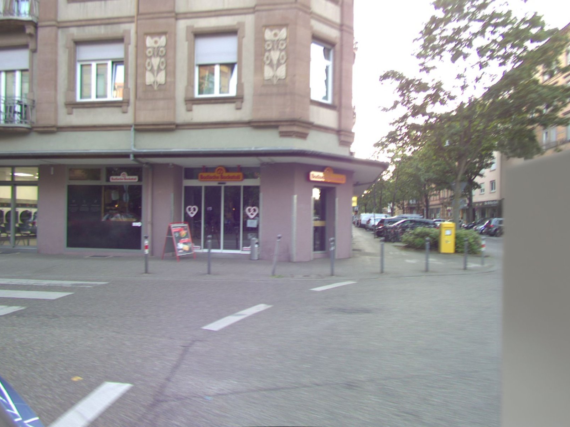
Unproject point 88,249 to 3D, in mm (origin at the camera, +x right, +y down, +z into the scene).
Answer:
(-6504, 1179, 11787)

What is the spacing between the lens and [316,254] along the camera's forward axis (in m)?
11.8

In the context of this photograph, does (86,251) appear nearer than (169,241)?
No

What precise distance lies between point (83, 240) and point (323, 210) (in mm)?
8115

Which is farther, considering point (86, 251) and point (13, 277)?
point (86, 251)

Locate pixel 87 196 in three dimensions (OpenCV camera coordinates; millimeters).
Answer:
(-6560, -531, 11780)

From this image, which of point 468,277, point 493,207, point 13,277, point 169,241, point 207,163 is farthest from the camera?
point 493,207

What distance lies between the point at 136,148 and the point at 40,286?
5.82m

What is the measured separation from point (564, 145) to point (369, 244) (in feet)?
87.0

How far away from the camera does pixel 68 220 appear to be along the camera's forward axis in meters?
11.9

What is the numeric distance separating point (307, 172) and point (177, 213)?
14.7 feet

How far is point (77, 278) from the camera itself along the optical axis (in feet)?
26.1

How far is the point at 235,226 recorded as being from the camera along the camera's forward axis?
15.6 metres

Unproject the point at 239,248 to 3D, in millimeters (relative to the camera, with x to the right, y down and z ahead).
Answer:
(-1755, 1315, 13818)

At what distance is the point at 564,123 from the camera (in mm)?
14295

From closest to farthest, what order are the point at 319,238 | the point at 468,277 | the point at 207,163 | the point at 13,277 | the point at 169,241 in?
the point at 13,277
the point at 468,277
the point at 169,241
the point at 207,163
the point at 319,238

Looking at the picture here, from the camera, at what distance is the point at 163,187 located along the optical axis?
11371 mm

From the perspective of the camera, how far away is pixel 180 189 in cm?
1191

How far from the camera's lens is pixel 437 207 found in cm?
7522

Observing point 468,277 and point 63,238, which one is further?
point 63,238

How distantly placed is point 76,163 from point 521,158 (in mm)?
42059

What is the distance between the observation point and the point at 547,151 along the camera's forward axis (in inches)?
1387

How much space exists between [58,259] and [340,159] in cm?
909
